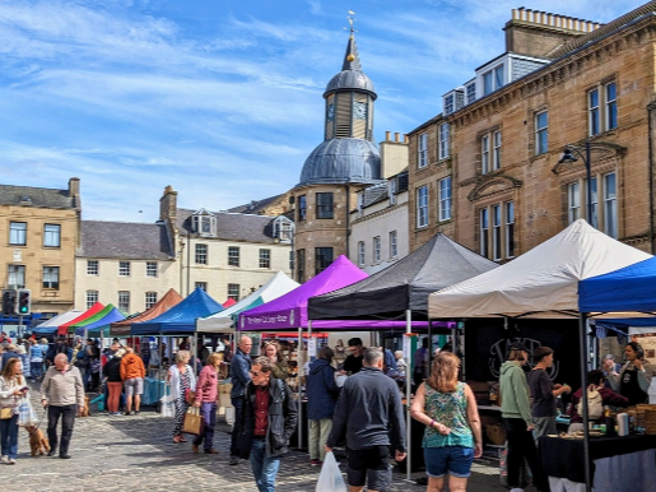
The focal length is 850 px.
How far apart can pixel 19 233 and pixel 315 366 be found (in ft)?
180

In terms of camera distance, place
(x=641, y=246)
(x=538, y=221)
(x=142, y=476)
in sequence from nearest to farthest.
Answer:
1. (x=142, y=476)
2. (x=641, y=246)
3. (x=538, y=221)

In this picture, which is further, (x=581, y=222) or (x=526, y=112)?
(x=526, y=112)

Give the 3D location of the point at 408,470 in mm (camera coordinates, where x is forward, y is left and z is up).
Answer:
(11224, -1068, -2992)

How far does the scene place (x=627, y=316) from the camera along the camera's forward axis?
12.5m

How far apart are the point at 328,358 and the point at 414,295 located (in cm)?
191

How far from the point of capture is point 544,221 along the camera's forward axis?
29.0 m

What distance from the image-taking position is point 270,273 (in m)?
66.0

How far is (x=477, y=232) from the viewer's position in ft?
109

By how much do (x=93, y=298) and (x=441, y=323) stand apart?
50208 mm

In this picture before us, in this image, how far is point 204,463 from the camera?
1338cm

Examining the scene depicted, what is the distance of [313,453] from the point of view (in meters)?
13.0

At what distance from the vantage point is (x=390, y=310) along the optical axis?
11.9 metres

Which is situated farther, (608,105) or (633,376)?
(608,105)

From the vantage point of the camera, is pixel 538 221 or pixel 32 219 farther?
pixel 32 219

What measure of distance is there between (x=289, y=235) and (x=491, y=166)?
3650cm

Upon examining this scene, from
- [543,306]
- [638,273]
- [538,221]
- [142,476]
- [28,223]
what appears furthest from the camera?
[28,223]

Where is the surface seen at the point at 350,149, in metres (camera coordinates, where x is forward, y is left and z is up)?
(53.17, -1.45, 6.05)

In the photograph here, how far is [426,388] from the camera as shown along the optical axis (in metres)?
7.73

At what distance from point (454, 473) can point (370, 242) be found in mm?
37827

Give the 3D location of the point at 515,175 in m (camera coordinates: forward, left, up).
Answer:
(30.89, -6.89, 2.60)

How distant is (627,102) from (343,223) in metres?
25.6

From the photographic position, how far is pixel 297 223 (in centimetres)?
5199
